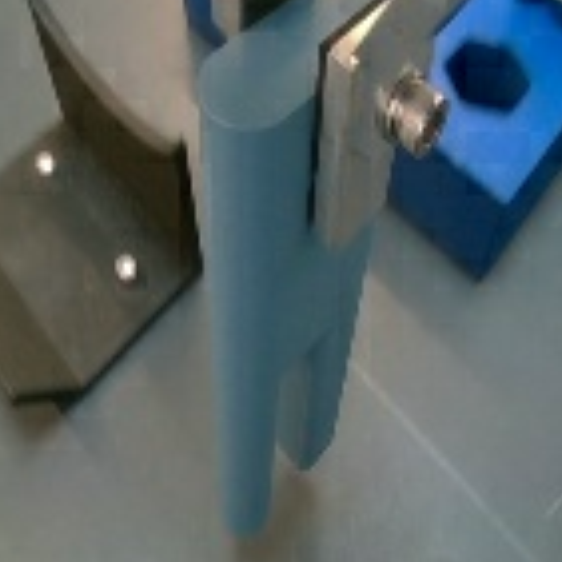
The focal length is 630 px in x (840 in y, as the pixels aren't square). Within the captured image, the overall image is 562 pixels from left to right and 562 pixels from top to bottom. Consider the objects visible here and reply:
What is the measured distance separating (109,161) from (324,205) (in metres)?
0.227

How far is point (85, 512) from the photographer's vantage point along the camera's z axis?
273 millimetres

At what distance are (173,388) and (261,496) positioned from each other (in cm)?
9.3

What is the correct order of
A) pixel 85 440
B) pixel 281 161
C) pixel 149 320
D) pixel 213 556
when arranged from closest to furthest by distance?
pixel 281 161, pixel 213 556, pixel 85 440, pixel 149 320

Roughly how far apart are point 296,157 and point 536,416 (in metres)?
0.210

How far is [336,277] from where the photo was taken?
0.177 m

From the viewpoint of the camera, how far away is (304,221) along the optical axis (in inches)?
5.78

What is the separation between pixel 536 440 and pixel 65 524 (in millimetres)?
214

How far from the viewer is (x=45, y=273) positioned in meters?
0.319

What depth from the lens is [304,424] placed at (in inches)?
8.99

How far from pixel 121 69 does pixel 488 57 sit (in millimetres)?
219

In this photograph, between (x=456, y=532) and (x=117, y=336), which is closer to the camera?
(x=456, y=532)

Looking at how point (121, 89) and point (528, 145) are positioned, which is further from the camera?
point (121, 89)

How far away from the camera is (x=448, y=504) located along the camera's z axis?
0.275m

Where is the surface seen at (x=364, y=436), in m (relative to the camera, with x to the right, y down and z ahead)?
(0.038, 0.054, 0.289)

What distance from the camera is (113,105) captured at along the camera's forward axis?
30.0cm

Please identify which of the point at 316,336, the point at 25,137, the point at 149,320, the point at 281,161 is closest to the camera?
the point at 281,161

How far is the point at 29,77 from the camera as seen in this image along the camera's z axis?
392 millimetres

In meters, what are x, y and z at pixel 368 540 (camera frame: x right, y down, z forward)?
(0.038, 0.084, 0.268)

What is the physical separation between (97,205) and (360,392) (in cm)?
16.0

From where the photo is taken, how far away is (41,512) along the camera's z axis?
0.896 feet

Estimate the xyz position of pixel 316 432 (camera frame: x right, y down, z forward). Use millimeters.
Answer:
(13, 43, 237)

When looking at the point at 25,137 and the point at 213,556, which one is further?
the point at 25,137
